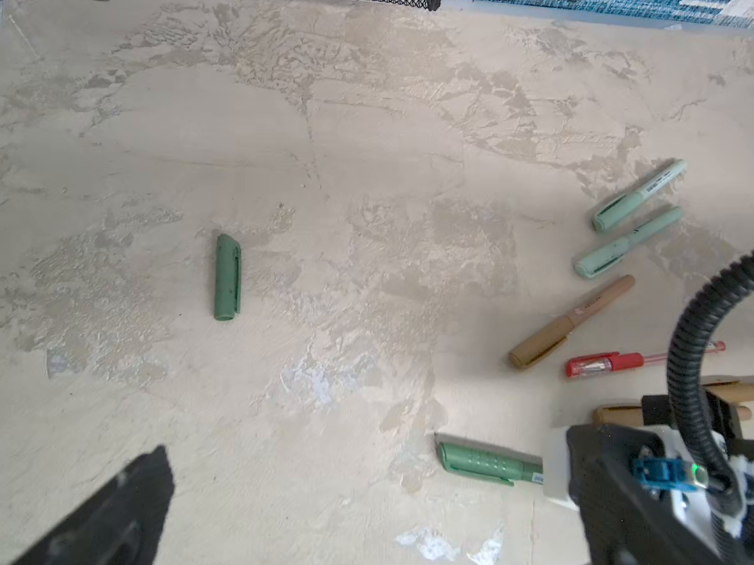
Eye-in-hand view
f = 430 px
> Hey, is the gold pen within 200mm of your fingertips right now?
No
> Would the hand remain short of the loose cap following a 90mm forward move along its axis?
Yes
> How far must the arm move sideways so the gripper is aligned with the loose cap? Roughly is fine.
That's 99mm left.
